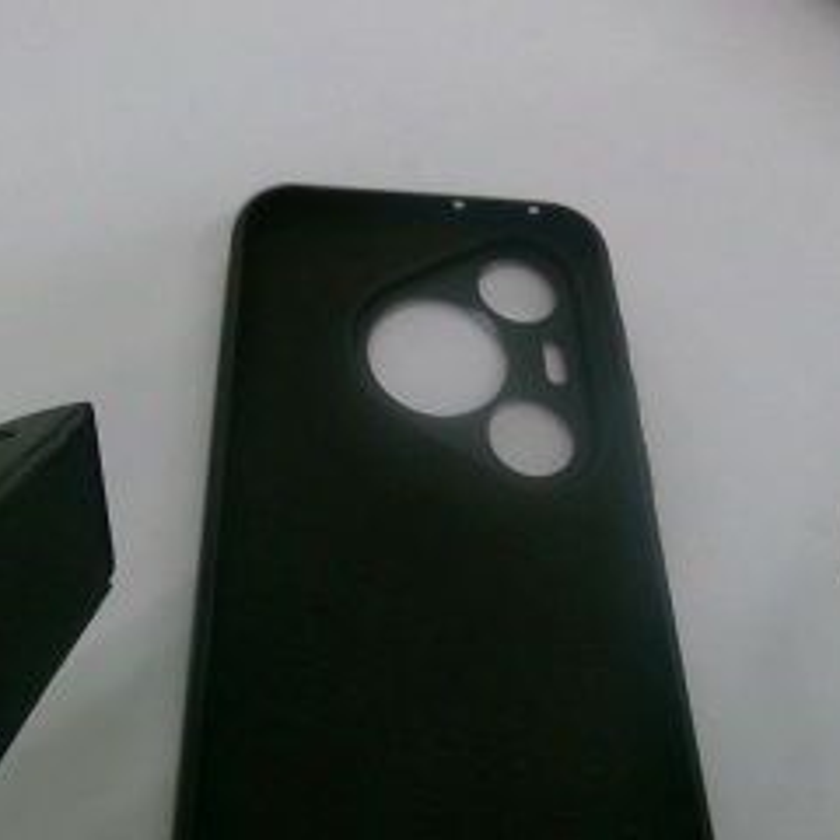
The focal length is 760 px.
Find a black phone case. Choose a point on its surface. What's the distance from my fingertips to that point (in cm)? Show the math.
Where the fingertips would meet: at (466, 434), depth ≈ 11.2 cm
Black phone case: at (439, 694), depth ≈ 12.4 cm
Ahead = object depth - fingertip depth = 12.4 - 11.2 = 1.2 cm
Right of the fingertips ≈ -0.3 cm
Down from the fingertips ≈ 4.3 cm
Straight-line distance = sqrt(ahead^2 + right^2 + down^2) = sqrt(1.2^2 + (-0.3)^2 + 4.3^2) = 4.5 cm
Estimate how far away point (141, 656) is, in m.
0.12
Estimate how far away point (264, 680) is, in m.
0.12
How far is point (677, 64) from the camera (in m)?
0.22
